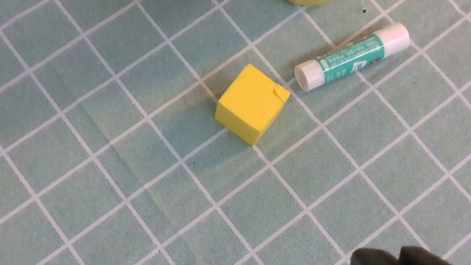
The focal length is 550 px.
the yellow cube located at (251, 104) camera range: 36 cm
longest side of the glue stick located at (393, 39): 8 cm
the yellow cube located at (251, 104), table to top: 4 cm
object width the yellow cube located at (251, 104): 4 cm
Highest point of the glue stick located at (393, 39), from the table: 2 cm
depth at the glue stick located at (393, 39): 39 cm
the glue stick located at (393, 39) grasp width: 2 cm
